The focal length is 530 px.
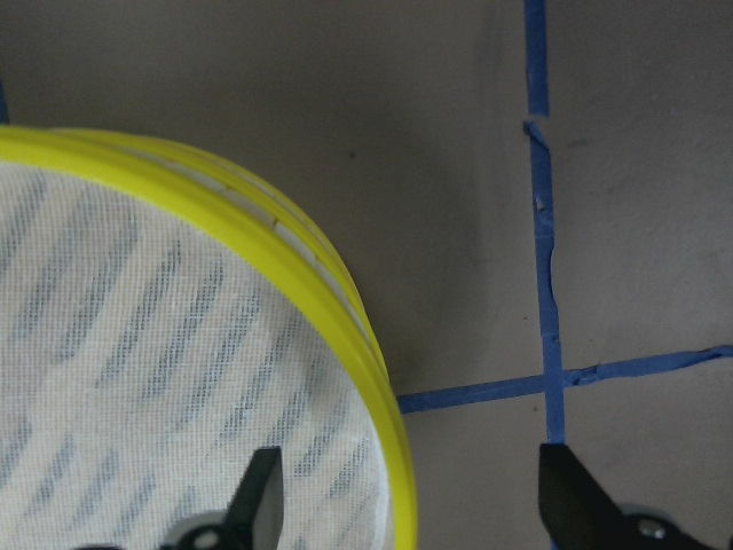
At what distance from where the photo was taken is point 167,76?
0.23 meters

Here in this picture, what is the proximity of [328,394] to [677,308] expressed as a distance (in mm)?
205

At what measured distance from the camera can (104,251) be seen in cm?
15.5

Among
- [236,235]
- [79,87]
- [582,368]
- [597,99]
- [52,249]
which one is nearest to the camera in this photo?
[236,235]

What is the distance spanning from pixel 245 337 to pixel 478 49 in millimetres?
170

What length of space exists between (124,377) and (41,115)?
0.14 m

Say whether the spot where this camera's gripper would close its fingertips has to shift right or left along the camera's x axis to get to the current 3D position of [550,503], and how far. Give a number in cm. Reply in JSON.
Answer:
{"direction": "right", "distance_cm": 3.8}

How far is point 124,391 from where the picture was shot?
0.544 feet

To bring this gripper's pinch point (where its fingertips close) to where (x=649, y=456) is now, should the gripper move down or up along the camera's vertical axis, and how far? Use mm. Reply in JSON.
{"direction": "down", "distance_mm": 43}

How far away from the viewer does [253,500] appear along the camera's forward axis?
122mm

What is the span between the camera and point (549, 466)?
0.478 ft

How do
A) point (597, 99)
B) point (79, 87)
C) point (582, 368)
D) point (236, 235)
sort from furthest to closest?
point (582, 368), point (597, 99), point (79, 87), point (236, 235)

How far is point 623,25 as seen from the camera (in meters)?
0.25

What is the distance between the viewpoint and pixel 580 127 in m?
0.26

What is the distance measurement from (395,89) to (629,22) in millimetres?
115

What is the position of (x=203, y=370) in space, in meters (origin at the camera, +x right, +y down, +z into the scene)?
(-0.052, 0.030, 0.167)

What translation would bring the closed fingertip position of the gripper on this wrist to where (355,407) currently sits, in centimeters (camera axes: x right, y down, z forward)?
(-1.6, -1.5, 1.2)

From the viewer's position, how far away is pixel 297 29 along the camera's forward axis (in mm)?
235

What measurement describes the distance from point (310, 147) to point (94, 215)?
0.377ft

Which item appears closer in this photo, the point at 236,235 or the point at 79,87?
the point at 236,235

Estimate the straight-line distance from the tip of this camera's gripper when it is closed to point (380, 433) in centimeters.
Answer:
2.8

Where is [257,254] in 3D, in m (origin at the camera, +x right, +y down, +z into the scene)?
(-0.026, -0.005, 0.124)

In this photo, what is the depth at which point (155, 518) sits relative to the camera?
177mm

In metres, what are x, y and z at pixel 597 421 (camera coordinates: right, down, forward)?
(0.123, 0.078, 0.286)

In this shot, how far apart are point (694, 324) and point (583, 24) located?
0.16 m

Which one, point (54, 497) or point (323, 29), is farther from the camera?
point (323, 29)

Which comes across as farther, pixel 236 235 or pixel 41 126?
pixel 41 126
